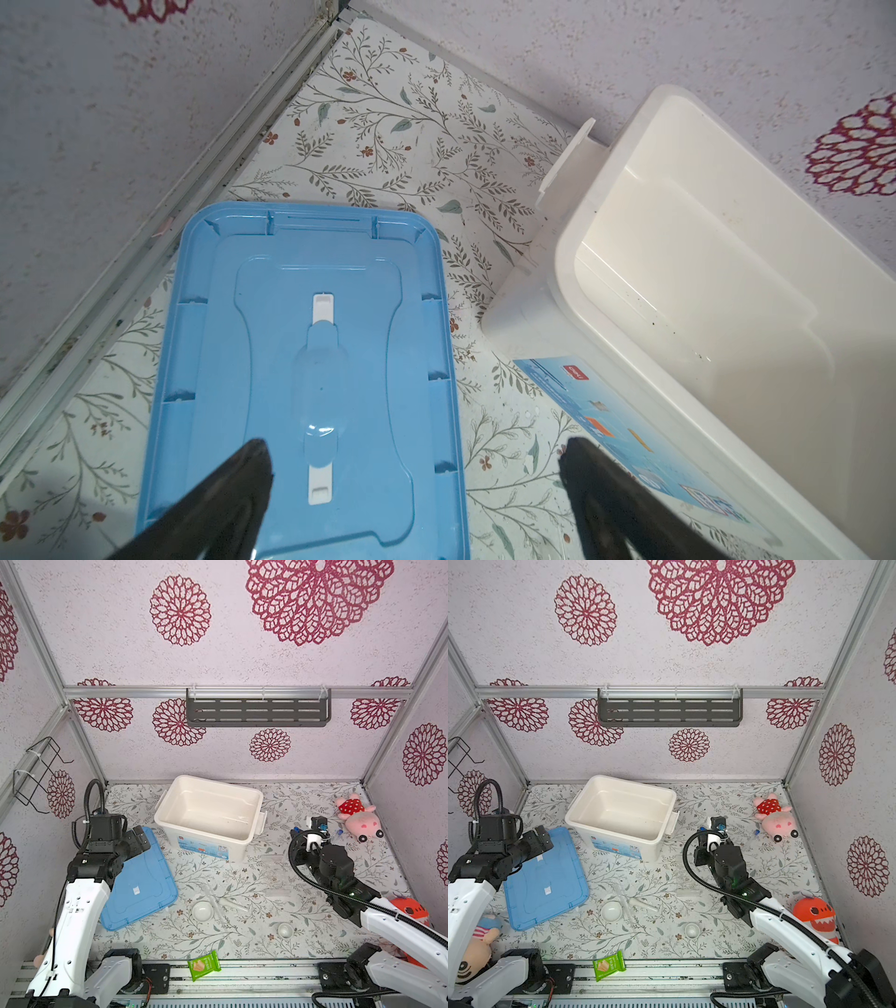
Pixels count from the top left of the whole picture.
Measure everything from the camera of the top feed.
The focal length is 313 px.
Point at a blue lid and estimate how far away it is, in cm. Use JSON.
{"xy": [300, 339], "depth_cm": 28.9}
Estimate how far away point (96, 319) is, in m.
0.295
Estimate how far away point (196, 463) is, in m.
0.244
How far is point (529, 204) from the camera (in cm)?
40.9
